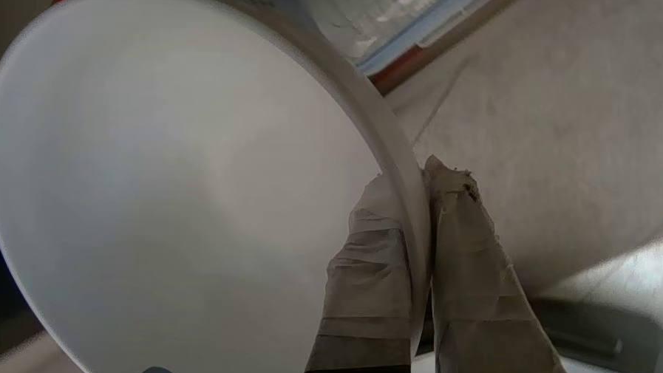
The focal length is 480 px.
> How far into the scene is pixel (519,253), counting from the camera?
666 mm.
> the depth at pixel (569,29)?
524 mm.
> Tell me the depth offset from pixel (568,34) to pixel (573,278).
114 mm.
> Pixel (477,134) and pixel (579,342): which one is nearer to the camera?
Pixel (579,342).
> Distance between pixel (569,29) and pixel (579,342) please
345 mm.
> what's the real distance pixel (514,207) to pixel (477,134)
120 mm.
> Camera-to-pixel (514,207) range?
643 mm.
